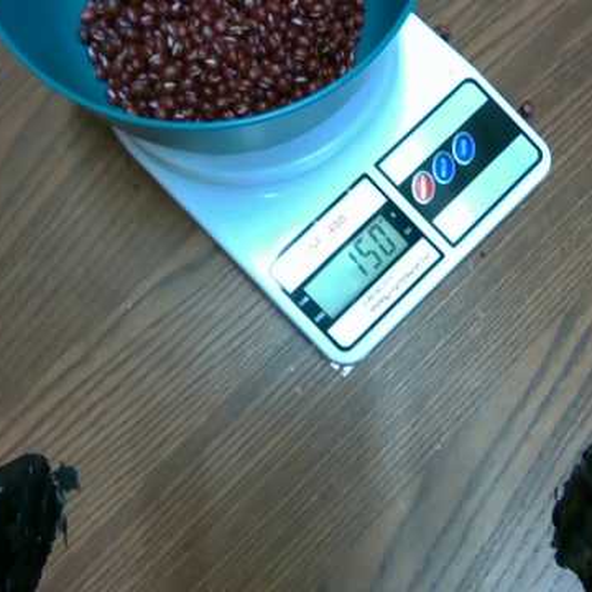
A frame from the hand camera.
Please, the length of the display @ (367,255)? A rough figure will do.
~2 inches
Who's farther from the camera here, the scale @ (347,212) or the blue scoop @ (45,32)?
the scale
What is the distance between the camera and the display @ (367,255)? A rough figure will do.
~10 inches
